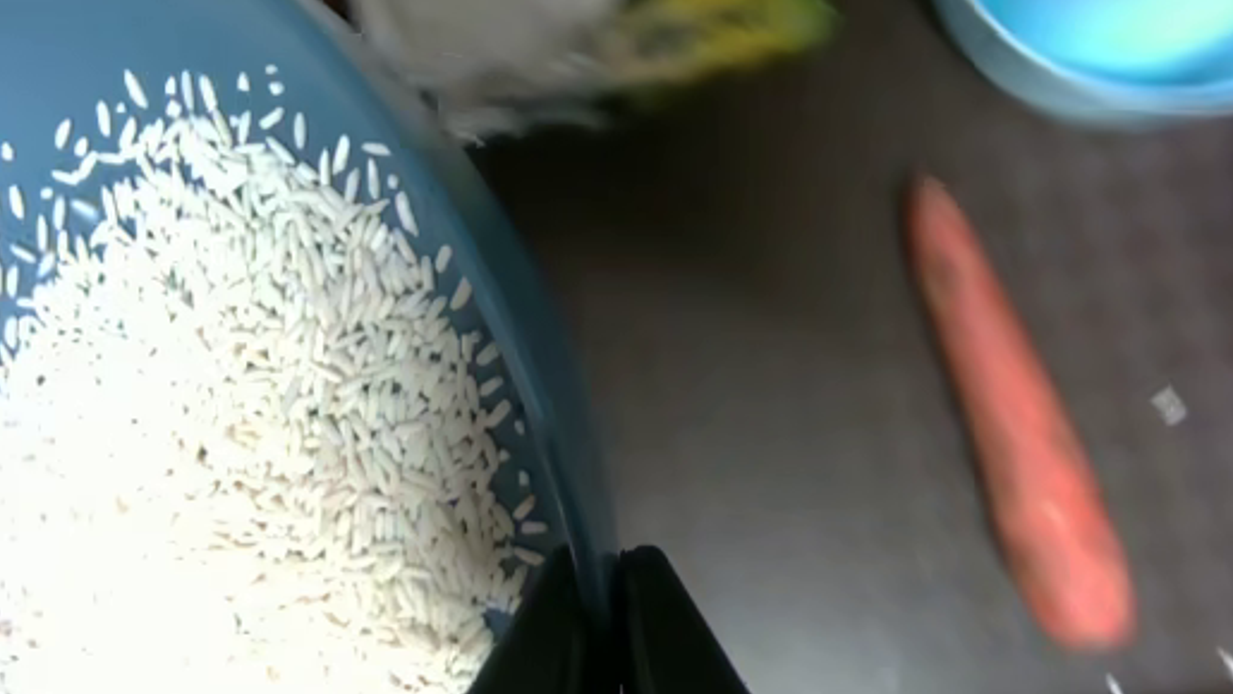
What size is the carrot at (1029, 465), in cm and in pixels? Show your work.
Physical span ≈ 13.7 cm
Edges: (919, 179), (1099, 646)
Apparent span = √((1099 - 919)² + (646 - 179)²) = 500 px
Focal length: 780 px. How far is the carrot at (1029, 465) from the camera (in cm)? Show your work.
Distance = focal length · physical span / apparent span = 780 · 13.7 / 500 = 21.4 cm
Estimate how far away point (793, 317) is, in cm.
24.3
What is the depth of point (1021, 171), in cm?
23.7
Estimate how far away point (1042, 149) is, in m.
0.237
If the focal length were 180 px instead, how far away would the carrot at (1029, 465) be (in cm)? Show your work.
Distance = focal length · physical span / apparent span = 180 · 13.7 / 500 = 4.9 cm
